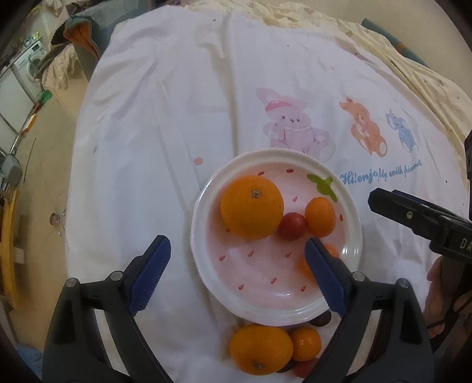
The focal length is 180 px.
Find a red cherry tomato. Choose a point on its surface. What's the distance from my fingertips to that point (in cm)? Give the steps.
Where the fingertips would meet: at (236, 236), depth ≈ 13.1 cm
Red cherry tomato: at (292, 226), depth ≈ 17.8 cm
Forward = object depth - fingertip depth = 17.8 - 13.1 = 4.7 cm
Right of the fingertips ≈ 5.7 cm
Down from the fingertips ≈ 0.3 cm
Distance = sqrt(forward^2 + right^2 + down^2) = sqrt(4.7^2 + 5.7^2 + 0.3^2) = 7.4 cm
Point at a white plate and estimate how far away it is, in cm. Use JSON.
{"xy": [203, 265], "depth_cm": 15.6}
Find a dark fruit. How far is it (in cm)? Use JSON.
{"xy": [321, 319], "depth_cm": 14.9}
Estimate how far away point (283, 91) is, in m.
0.286
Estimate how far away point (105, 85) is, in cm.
21.5
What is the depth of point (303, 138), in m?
0.248
